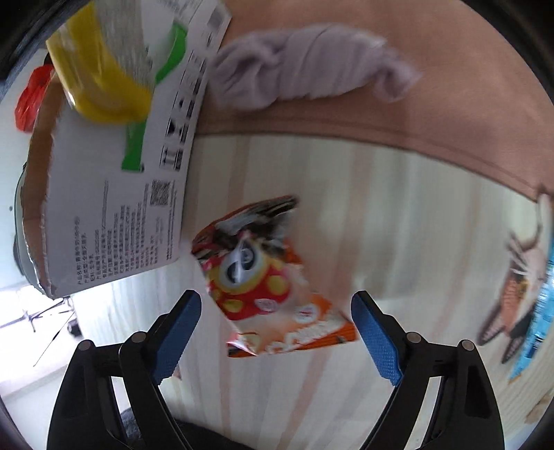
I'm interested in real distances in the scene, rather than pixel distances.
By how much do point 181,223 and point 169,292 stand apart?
0.079 meters

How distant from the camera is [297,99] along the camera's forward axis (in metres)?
0.132

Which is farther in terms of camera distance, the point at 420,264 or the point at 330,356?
the point at 330,356

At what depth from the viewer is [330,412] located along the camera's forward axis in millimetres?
157

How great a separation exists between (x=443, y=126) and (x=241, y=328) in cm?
19.5

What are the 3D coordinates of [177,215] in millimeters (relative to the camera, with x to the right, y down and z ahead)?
(-82, -16, 167)

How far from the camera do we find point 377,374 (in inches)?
5.44

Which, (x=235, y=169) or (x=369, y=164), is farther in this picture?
(x=235, y=169)

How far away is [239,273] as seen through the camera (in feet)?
0.401

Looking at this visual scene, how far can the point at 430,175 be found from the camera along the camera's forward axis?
0.111m

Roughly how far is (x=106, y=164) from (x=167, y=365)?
10.7cm

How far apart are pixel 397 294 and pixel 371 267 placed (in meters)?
0.029

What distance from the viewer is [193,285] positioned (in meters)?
0.185

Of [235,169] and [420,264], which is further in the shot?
[235,169]

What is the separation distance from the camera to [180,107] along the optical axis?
0.419 ft

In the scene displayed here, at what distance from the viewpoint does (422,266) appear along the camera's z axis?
0.120 metres

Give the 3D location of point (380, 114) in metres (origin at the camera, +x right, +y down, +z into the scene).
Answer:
(0.072, -0.082, 0.116)

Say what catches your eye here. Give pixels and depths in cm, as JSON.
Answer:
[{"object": "snack bag", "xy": [263, 277], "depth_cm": 12.3}]
